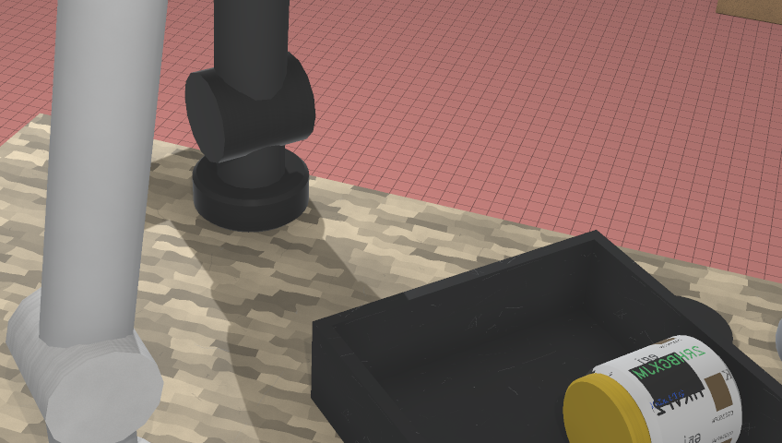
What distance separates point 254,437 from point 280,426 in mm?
21

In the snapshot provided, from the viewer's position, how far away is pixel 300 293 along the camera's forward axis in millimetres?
1024

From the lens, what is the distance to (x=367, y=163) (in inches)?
109.61

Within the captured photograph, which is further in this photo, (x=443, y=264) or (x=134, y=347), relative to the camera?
(x=443, y=264)

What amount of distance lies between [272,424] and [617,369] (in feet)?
0.837

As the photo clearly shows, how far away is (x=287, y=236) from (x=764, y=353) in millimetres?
420

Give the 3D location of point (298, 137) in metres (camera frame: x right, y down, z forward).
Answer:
(-0.082, -0.075, 1.078)

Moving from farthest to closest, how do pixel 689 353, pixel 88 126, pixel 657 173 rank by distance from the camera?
pixel 657 173
pixel 689 353
pixel 88 126

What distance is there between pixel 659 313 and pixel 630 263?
1.90 inches

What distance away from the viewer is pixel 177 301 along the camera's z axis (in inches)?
39.63

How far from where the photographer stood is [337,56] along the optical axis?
321.0cm

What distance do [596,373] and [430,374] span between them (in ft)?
0.501

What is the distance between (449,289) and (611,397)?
6.46 inches

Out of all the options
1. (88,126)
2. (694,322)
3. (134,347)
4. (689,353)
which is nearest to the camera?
(88,126)

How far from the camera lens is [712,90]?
3162 mm

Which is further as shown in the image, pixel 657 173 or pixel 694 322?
pixel 657 173

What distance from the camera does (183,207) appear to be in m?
1.119

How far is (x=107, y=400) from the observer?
2.338ft

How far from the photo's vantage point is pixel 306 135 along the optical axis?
1.083 meters

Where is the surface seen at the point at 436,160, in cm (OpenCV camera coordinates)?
(10.6, -14.2, 281.3)

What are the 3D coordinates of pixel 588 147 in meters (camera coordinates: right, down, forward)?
(0.471, -0.177, 2.896)

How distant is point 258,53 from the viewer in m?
1.007
